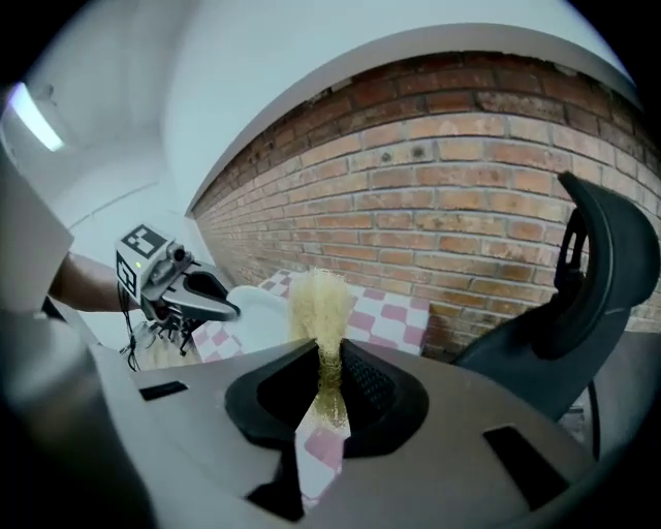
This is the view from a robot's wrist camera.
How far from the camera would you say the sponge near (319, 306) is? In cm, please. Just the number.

10.1

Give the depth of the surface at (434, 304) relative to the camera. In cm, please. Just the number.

47.0

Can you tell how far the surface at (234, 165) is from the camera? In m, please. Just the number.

0.760

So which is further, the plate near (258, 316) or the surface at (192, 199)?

surface at (192, 199)

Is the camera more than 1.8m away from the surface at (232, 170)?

Nope

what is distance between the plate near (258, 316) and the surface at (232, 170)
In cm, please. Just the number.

102.8

